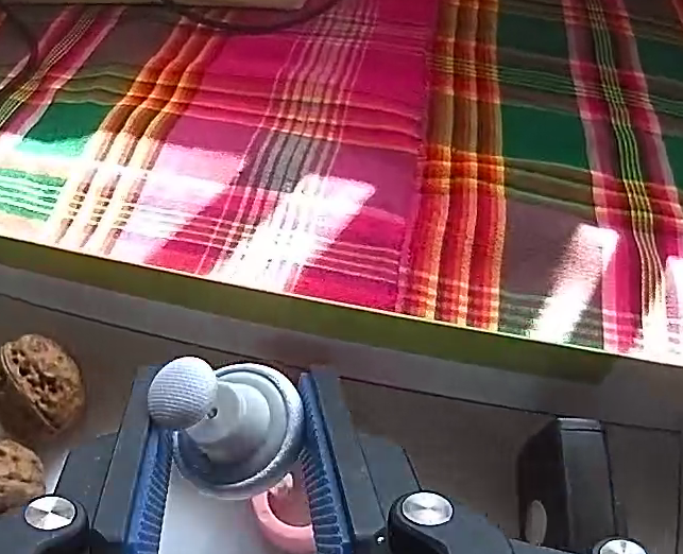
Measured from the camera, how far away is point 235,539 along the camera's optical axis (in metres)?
0.157

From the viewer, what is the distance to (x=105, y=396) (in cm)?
17.9

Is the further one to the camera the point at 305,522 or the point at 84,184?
the point at 84,184

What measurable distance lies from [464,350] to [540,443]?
0.031 meters

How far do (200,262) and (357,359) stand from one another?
0.068m

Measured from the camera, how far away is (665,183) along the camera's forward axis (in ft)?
0.796

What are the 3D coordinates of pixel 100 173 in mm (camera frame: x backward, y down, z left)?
(-233, -39, 91)

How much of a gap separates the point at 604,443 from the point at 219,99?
0.200m

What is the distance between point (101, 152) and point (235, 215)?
6.4cm

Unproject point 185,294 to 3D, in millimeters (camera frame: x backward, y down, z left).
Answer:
(-168, 5, 41)

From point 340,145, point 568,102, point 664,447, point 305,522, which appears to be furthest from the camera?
point 568,102

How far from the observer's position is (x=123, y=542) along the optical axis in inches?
2.88

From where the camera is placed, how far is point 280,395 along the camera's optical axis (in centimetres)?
11.4

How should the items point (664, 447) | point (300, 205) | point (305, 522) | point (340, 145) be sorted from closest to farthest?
point (305, 522) → point (664, 447) → point (300, 205) → point (340, 145)

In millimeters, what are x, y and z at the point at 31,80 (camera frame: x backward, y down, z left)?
(-275, -93, 146)

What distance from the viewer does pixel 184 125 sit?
0.814 ft

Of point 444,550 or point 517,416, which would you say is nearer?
point 444,550

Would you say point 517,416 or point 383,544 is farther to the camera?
point 517,416

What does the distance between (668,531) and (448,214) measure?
128mm

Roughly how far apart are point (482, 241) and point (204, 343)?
98 millimetres

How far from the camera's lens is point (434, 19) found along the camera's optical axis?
306 millimetres

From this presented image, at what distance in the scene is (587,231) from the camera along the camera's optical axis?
22.1 centimetres

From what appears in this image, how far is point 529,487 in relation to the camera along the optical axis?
0.157 m
